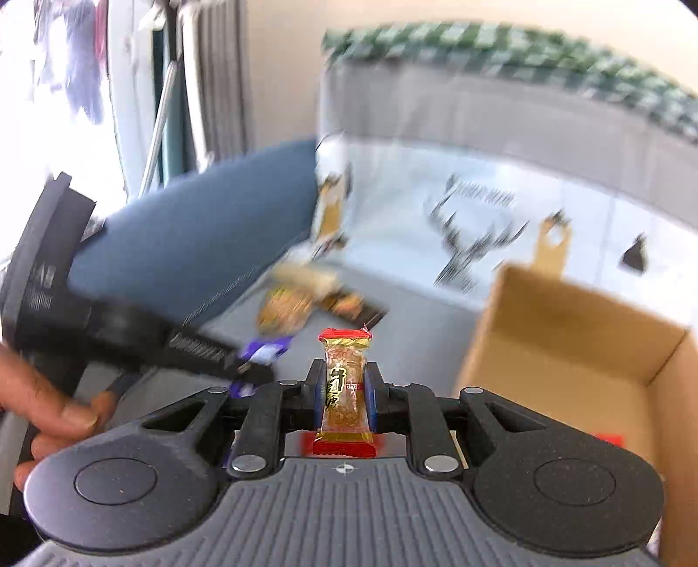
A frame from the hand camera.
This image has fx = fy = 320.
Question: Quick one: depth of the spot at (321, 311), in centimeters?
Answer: About 45.5 cm.

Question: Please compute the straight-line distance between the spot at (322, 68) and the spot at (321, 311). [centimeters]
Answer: That's roughly 49.9 cm.

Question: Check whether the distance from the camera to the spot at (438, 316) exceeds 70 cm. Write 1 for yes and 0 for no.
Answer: 0

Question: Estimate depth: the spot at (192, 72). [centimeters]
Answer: 60.3 cm or so.

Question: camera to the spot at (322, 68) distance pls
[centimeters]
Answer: 55.5 cm from the camera.

